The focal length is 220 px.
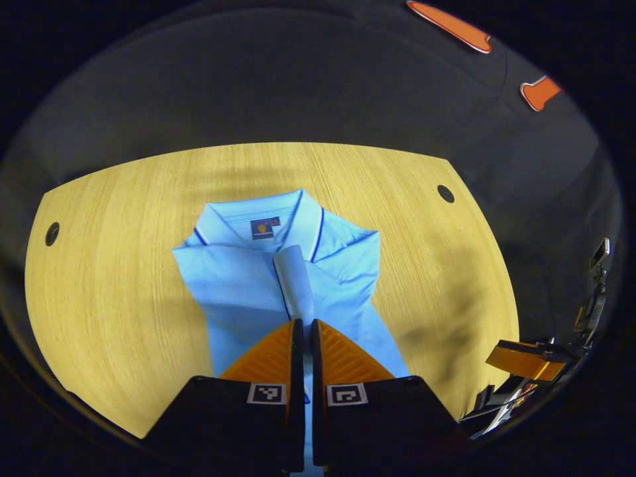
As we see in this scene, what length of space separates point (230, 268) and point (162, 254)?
4.42 inches

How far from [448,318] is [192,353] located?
0.394 m

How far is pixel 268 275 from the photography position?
0.790 feet

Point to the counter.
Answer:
(116, 298)

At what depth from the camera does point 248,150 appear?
356 mm

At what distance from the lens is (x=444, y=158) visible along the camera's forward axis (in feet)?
1.738

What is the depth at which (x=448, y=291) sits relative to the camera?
31.6 cm

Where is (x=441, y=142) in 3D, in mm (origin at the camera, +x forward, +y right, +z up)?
(449, 338, 296)

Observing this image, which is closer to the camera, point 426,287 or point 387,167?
point 426,287

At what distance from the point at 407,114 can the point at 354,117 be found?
0.122 m

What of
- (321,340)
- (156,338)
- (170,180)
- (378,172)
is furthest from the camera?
(378,172)

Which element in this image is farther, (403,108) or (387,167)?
(387,167)

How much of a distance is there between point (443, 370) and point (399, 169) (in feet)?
1.534

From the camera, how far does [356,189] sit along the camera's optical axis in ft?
1.210

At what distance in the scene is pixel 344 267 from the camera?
0.282 m

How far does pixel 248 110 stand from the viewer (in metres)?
0.272

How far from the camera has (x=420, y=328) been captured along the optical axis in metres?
0.272

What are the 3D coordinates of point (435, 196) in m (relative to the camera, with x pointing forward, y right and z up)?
(0.426, 0.271, 0.111)
